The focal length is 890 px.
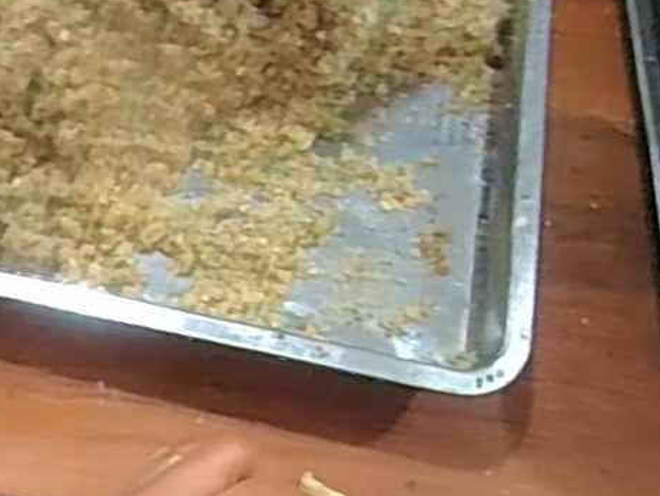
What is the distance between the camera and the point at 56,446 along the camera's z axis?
0.437 m

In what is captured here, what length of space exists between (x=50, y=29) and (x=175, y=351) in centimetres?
19.2

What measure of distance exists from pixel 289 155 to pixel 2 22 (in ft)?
0.595

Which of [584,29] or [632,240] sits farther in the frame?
[584,29]

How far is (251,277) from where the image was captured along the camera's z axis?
487 mm

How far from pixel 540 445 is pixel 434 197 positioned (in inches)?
5.94

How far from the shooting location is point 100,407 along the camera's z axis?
0.451 metres

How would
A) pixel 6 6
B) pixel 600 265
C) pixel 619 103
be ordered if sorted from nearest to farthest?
pixel 6 6 → pixel 600 265 → pixel 619 103

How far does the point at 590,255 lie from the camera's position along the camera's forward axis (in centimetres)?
54.6

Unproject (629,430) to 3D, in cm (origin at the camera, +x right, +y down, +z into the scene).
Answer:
(15.7, 9.7, 49.5)

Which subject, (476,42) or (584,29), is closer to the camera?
(476,42)

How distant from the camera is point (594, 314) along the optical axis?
521 mm

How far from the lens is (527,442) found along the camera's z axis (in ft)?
1.581

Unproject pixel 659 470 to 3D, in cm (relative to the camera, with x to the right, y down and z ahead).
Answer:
(17.0, 11.6, 49.1)

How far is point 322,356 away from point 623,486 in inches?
6.96

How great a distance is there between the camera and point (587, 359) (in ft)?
1.665

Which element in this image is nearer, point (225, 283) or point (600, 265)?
point (225, 283)

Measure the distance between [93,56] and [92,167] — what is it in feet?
0.202

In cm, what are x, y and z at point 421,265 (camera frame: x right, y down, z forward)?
(5.0, 1.0, 51.1)

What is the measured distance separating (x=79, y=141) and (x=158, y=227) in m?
0.065

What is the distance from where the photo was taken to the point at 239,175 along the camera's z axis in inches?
20.49

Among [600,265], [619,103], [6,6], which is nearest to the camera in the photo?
[6,6]

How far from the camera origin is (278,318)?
0.480m
